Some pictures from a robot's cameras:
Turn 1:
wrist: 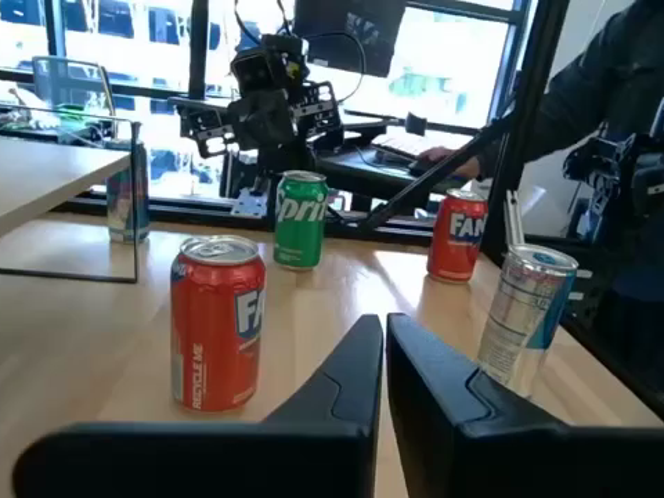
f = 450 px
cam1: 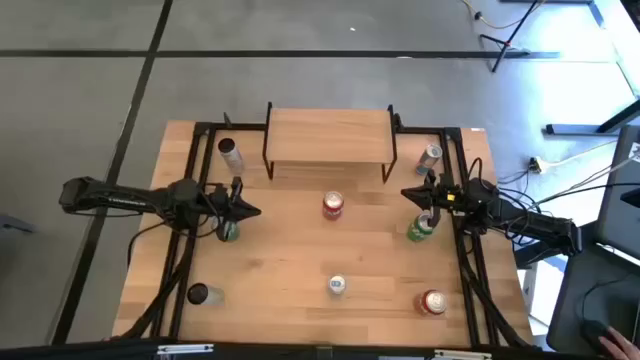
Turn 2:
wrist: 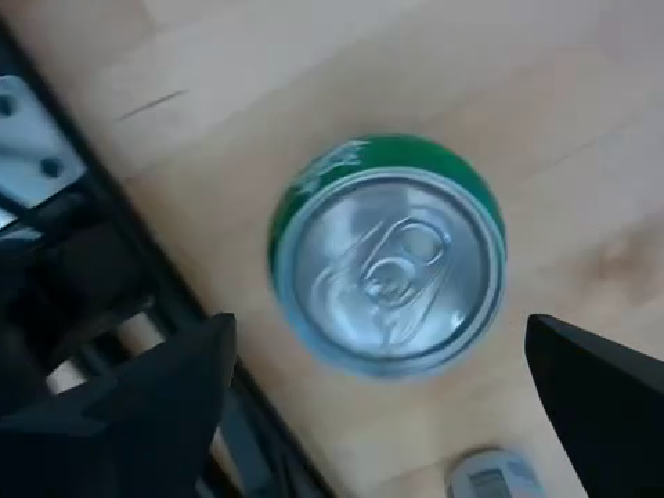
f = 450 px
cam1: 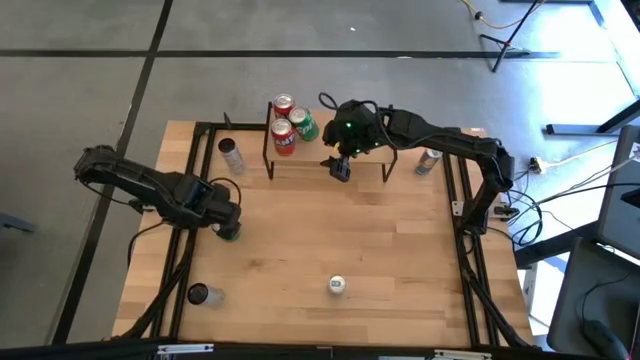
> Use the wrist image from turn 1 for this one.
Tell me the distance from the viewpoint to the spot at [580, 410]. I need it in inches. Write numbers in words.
sixteen inches
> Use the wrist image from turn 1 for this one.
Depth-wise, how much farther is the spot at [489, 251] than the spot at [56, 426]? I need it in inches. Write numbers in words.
eighteen inches
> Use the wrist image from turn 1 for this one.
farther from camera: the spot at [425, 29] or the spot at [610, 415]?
the spot at [425, 29]
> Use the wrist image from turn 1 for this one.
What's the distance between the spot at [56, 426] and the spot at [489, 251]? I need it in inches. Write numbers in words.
twenty-six inches
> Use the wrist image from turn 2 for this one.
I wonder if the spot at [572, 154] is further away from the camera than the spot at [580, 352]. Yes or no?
yes
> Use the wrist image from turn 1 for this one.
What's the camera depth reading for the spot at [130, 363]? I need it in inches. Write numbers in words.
fifteen inches
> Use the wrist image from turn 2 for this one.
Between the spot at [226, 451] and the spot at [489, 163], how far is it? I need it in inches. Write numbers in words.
nine inches
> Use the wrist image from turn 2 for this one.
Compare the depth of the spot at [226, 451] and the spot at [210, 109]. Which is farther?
the spot at [226, 451]
